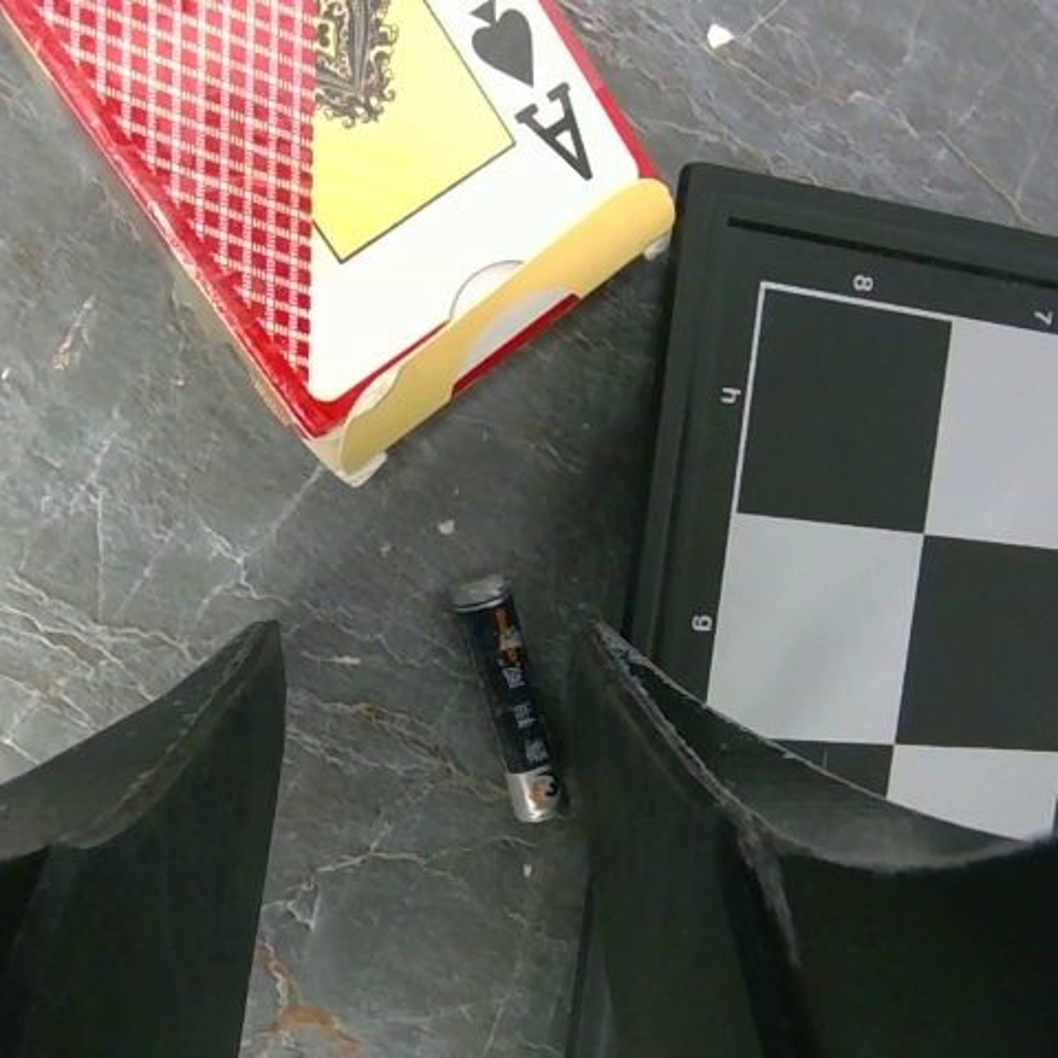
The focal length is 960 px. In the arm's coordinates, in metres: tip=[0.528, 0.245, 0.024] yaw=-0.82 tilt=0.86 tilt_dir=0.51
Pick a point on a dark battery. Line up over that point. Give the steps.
Dark battery: pixel (483, 596)
Going straight down, the gripper lands at: (410, 629)
Offset right in the picture: about 0.010 m
Offset up in the picture: about 0.005 m
Picture right, in the arm's axes = (cos(yaw), sin(yaw)) = (cos(-0.82), sin(-0.82)) = (0.682, -0.731)
Picture up, in the arm's axes = (-sin(yaw), cos(yaw)) = (0.731, 0.682)
Move = offset right * picture right + offset up * picture up = 0.010 * (0.682, -0.731) + 0.005 * (0.731, 0.682) = (0.010, -0.004) m
Goal = tip + move = (0.528, 0.245) + (0.010, -0.004) = (0.538, 0.241) m
Distance to move = sqrt(0.010^2 + (-0.004)^2) = 0.011 m
Lined up before the move (within 0.02 m)? 0.011 < 0.02, so yes
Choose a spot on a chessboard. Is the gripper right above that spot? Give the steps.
Chessboard: pixel (1008, 560)
Going straight down, the gripper lands at: (410, 629)
Offset right in the picture: about 0.099 m
Offset up in the picture: about 0.011 m
Picture right, in the arm's axes = (cos(yaw), sin(yaw)) = (cos(-0.82), sin(-0.82)) = (0.682, -0.731)
Picture up, in the arm's axes = (-sin(yaw), cos(yaw)) = (0.731, 0.682)
Move = offset right * picture right + offset up * picture up = 0.099 * (0.682, -0.731) + 0.011 * (0.731, 0.682) = (0.076, -0.065) m
Goal = tip + move = (0.528, 0.245) + (0.076, -0.065) = (0.604, 0.180) m
Distance to move = sqrt(0.076^2 + (-0.065)^2) = 0.100 m
Lined up (within 0.02 m)? 0.100 >= 0.02, so no
